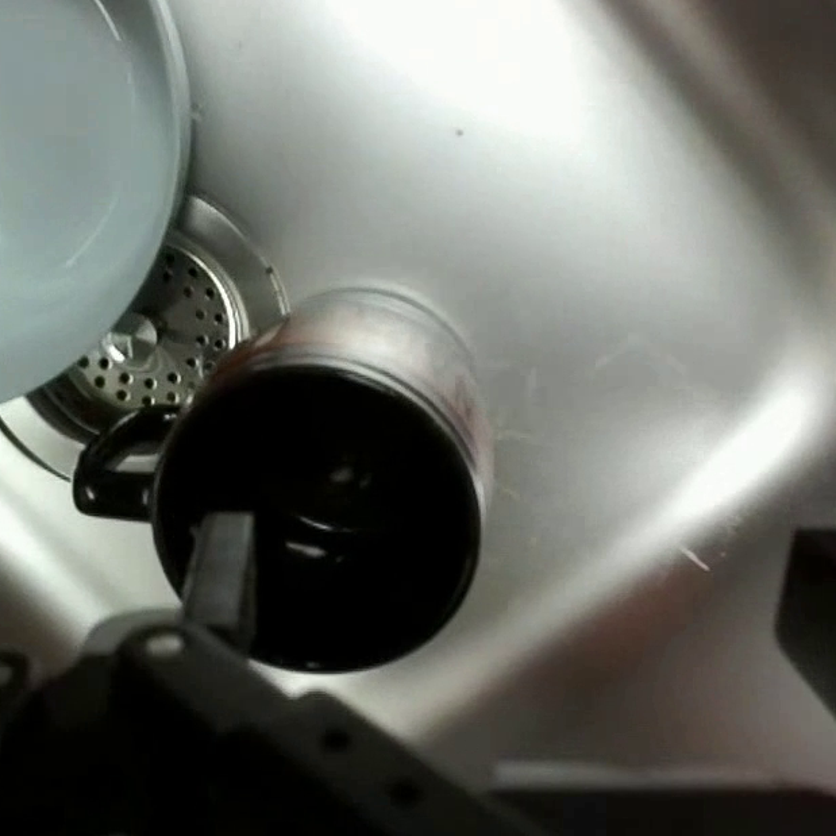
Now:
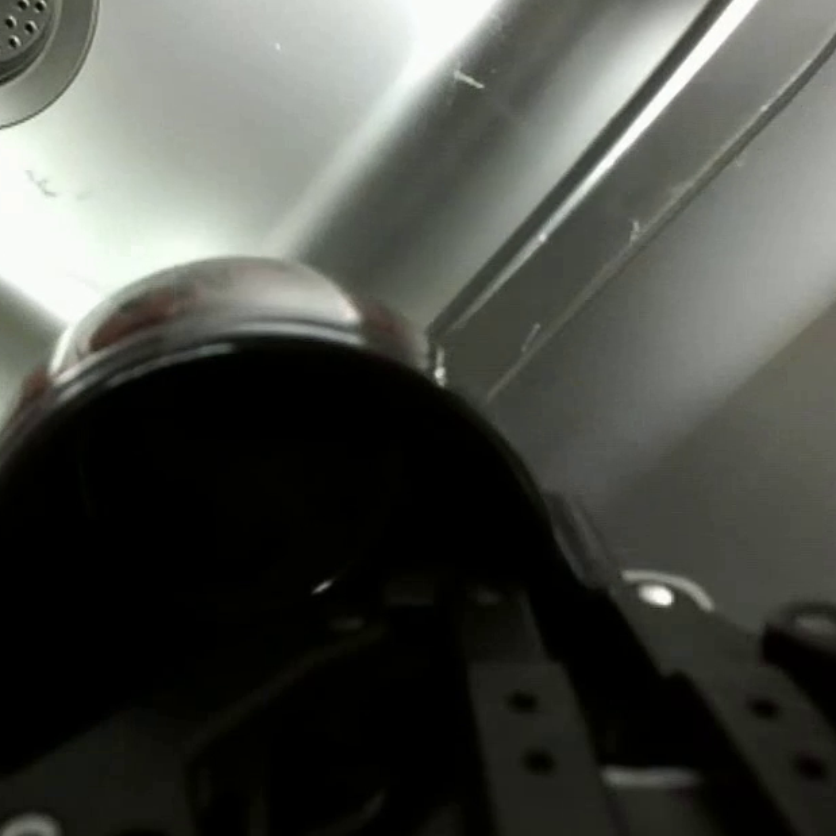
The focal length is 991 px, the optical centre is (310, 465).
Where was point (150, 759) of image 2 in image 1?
on the gripper
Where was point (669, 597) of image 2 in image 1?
on the gripper
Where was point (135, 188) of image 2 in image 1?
hidden
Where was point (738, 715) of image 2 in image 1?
on the gripper
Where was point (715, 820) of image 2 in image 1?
on the gripper
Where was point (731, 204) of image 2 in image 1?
out of view
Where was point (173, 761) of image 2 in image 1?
on the gripper
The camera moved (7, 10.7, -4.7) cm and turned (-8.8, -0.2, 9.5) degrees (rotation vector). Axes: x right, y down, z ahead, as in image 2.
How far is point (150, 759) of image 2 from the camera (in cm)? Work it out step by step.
In image 1: it moves with the camera, so can't triangulate
Depth ~ 9.6 cm
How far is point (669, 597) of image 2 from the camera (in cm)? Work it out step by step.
In image 1: it moves with the camera, so can't triangulate
Depth ~ 12.9 cm
